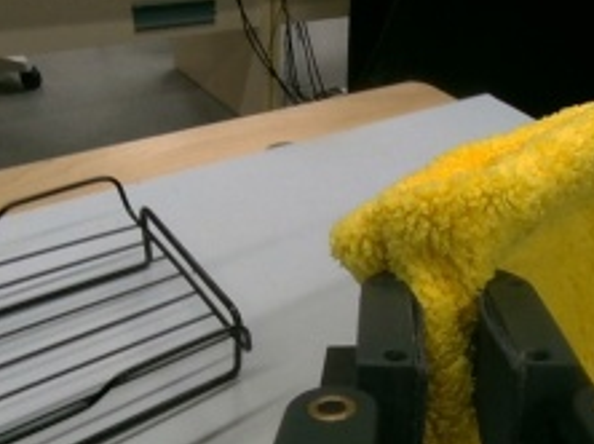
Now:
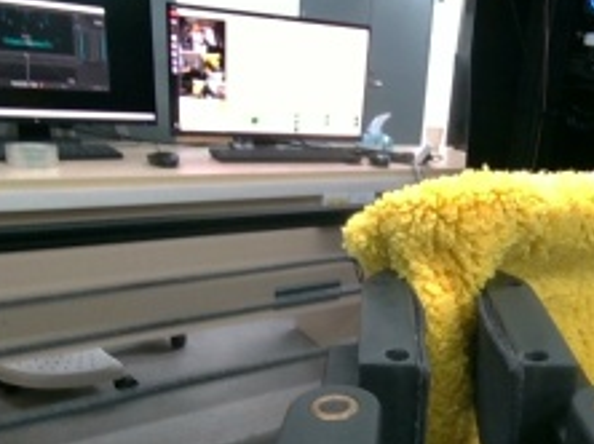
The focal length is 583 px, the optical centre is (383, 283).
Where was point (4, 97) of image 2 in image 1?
out of view
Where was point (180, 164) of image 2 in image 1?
out of view
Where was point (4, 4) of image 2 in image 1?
out of view
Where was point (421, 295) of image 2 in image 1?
moved
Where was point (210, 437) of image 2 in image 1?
hidden
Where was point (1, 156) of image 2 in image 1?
out of view
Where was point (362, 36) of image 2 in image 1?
out of view
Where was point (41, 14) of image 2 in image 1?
out of view
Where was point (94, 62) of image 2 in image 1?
out of view
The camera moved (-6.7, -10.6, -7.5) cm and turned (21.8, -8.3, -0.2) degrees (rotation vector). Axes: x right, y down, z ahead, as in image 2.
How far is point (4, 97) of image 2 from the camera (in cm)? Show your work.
Match in image 1: out of view, so can't triangulate
Depth ≈ 143.8 cm
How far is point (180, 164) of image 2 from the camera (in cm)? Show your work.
Match in image 1: out of view, so can't triangulate
Depth ≈ 147.4 cm
